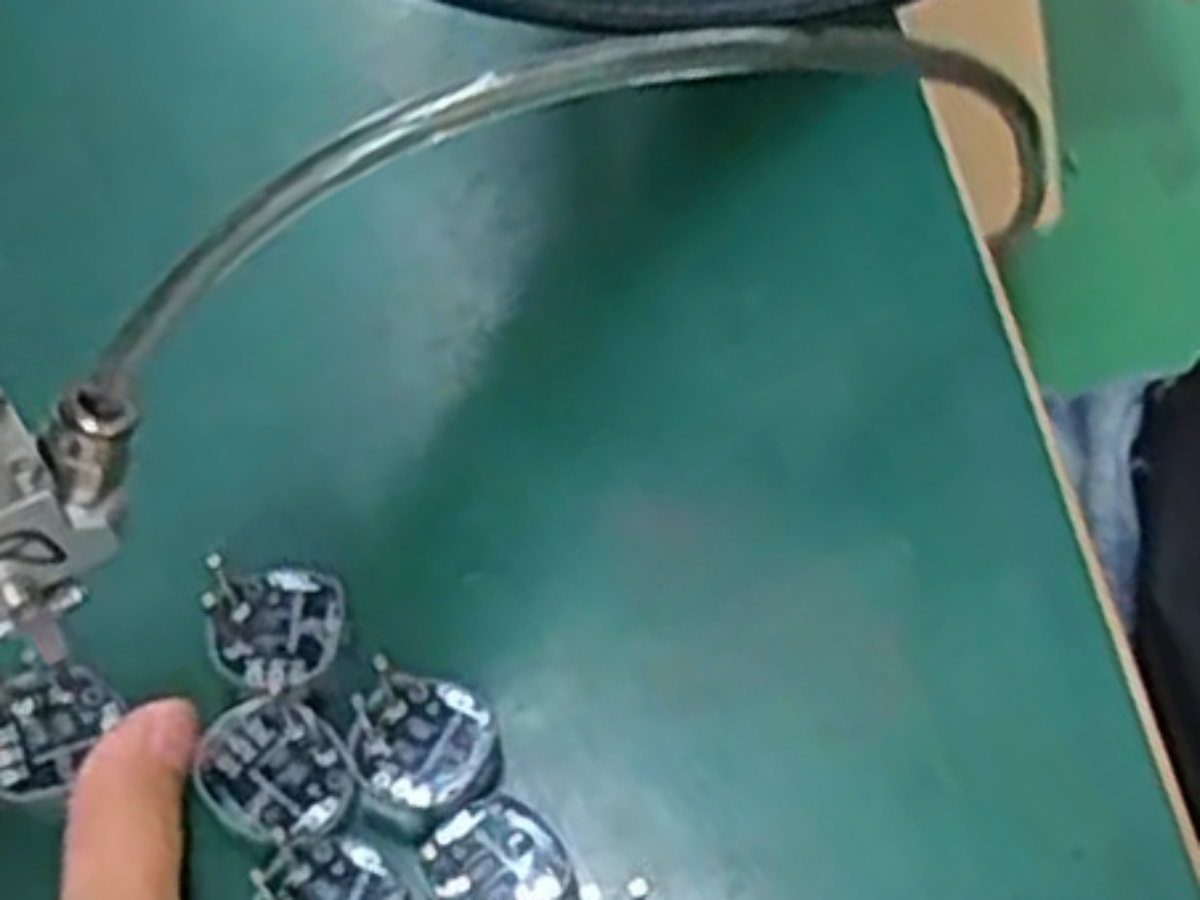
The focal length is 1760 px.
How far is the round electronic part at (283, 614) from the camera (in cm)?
33.2
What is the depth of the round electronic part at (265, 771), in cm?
32.0
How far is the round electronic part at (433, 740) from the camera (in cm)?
32.4
